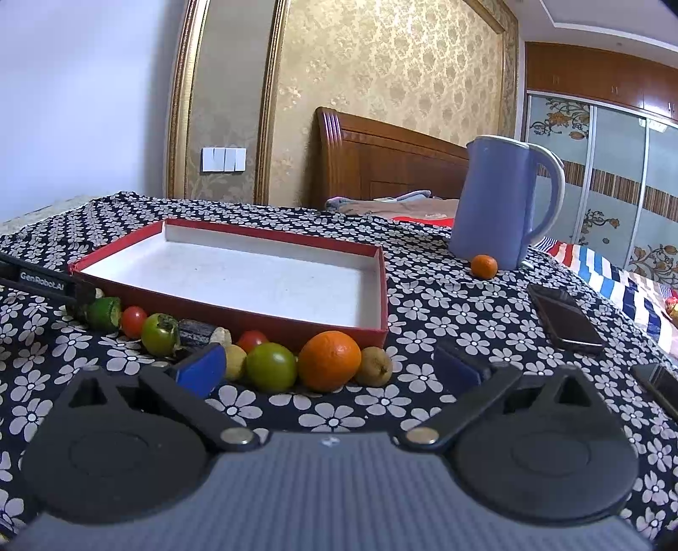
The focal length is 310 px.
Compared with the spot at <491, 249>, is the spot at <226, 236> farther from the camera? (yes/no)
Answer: no
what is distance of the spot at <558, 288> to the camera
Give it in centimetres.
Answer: around 43.5 cm
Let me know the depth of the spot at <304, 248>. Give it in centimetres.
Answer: around 41.0 cm
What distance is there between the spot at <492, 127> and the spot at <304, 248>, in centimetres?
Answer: around 265.3 cm
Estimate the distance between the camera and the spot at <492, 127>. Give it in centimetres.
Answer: around 228.4 cm
